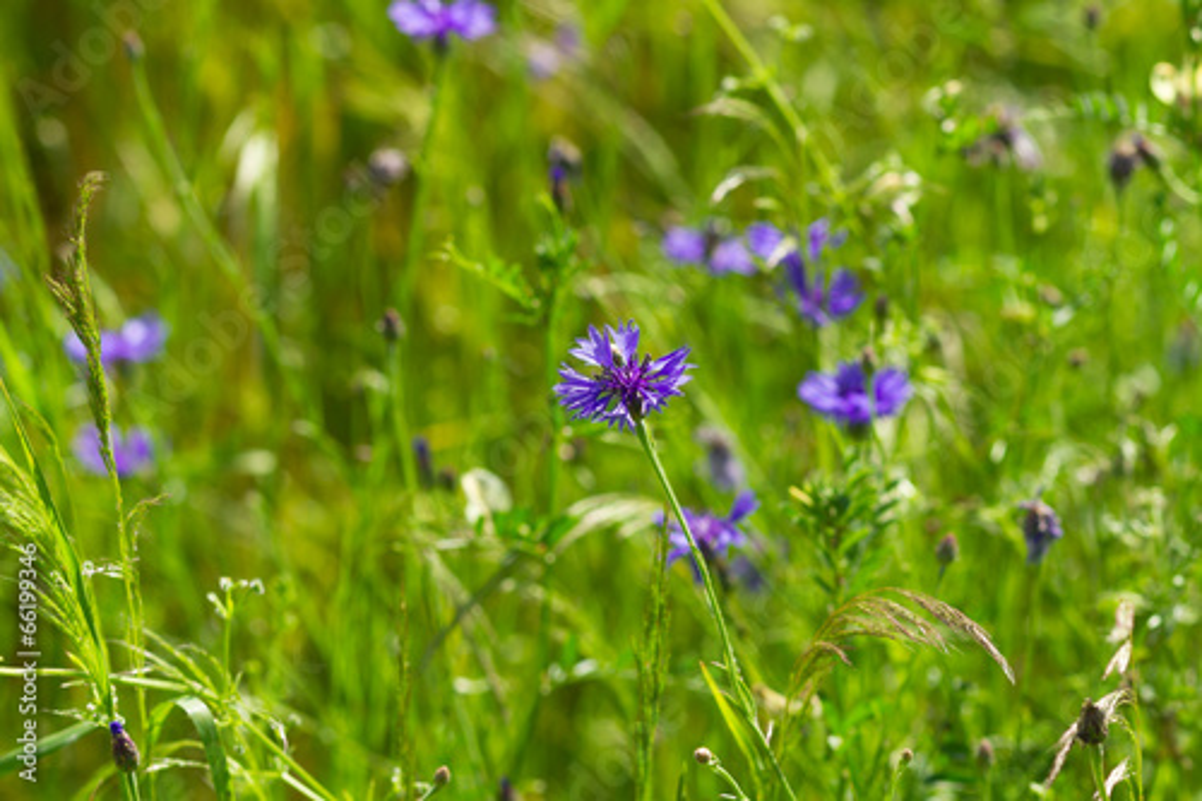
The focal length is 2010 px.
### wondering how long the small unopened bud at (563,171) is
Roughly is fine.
29 mm

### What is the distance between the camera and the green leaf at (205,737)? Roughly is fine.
544 mm

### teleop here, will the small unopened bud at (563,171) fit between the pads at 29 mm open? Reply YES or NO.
YES

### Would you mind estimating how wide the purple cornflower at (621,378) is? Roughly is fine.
37 mm

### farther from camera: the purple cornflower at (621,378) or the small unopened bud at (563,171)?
The small unopened bud

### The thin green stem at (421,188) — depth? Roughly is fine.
798 mm

